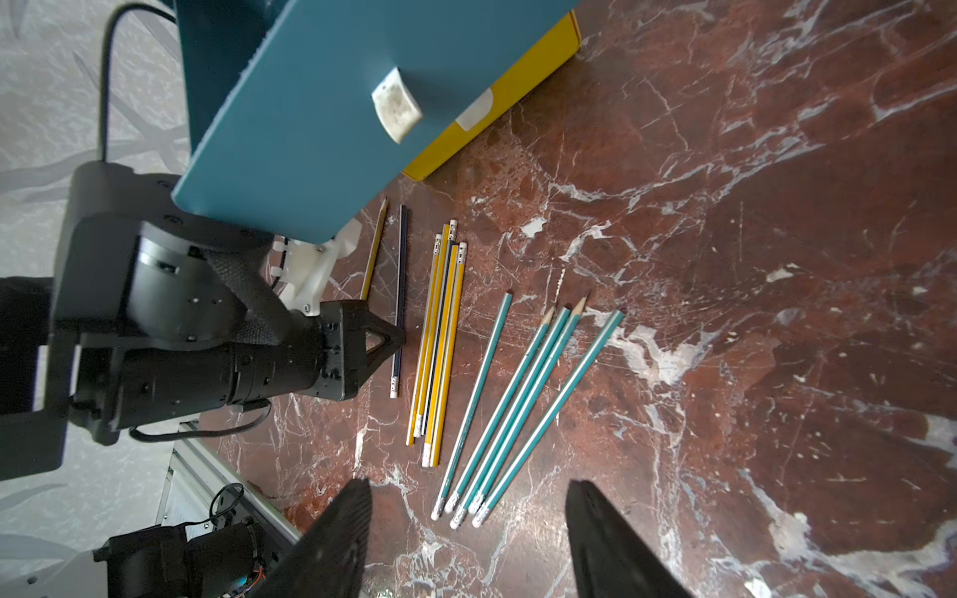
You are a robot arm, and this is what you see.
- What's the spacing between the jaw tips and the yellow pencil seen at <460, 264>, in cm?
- About 23.1 cm straight-line.
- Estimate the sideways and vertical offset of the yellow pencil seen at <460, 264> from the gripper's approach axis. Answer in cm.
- Go 0.9 cm to the left and 2.3 cm down.
